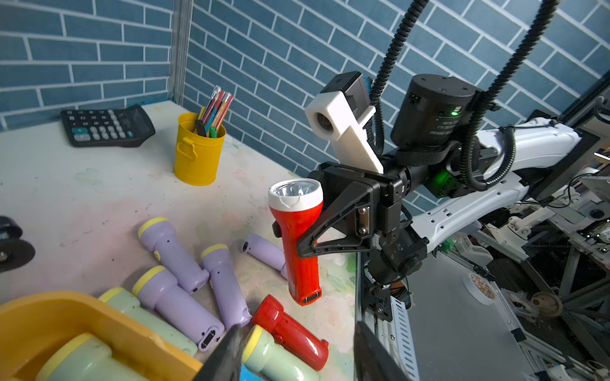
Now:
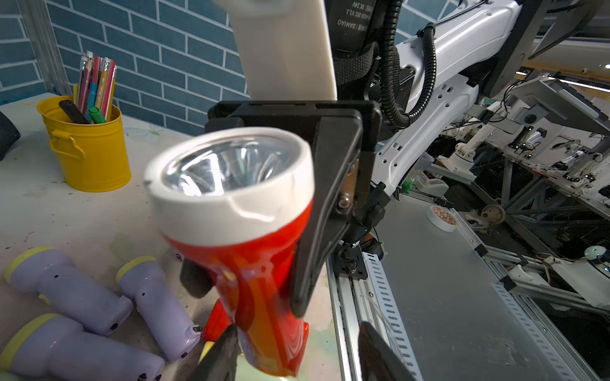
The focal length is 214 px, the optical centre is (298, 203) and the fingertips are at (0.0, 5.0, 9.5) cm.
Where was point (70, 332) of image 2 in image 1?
[171, 284]
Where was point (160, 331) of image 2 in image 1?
[224, 304]
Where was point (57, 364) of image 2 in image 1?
[161, 304]
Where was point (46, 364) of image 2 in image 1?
[156, 302]
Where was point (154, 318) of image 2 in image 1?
[221, 293]
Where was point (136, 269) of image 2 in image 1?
[216, 252]
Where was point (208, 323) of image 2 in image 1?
[257, 311]
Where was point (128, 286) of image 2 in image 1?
[209, 263]
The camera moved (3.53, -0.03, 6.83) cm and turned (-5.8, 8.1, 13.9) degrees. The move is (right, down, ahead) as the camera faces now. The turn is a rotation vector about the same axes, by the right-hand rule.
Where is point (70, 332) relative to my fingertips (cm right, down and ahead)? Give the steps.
Match in image 1: (171, 284)
Lens distortion: small
Without the rotation = (171, 284) rotated by (5.8, -8.1, -13.9) degrees = (156, 299)
Disparity in x = 156 - 70 = 86 px
Pixels from centre = 156 - 298 = -142 px
Depth = (focal length * move right - pixels from centre * move ahead) / disparity = (214 * 3.53 - (-142) * 6.83) / 86 = (755.42 - (-969.86)) / 86 = 1725.28 / 86 = 20.1 cm
Right of the camera ~ -21.6 cm
Down from the camera ~ 11.4 cm
Offset = (right, down, depth) - fingertips = (-21.6, 11.4, 20.1) - (0.0, 5.0, 9.5) = (-21.6, 6.4, 10.6) cm
Between the fingers? no
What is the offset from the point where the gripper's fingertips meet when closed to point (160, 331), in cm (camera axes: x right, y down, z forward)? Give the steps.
Match in image 1: (224, 304)
Lens distortion: small
Without the rotation = (224, 304) rotated by (5.8, -8.1, -13.9) degrees = (218, 301)
Disparity in x = 218 - 160 = 58 px
Pixels from centre = 218 - 298 = -80 px
Depth = (focal length * move right - pixels from centre * move ahead) / disparity = (214 * 3.53 - (-80) * 6.83) / 58 = (755.42 - (-546.4)) / 58 = 1301.82 / 58 = 22.4 cm
Right of the camera ~ -14.4 cm
Down from the camera ~ 12.5 cm
Offset = (right, down, depth) - fingertips = (-14.4, 12.5, 22.4) - (0.0, 5.0, 9.5) = (-14.4, 7.5, 12.9) cm
Between the fingers? no
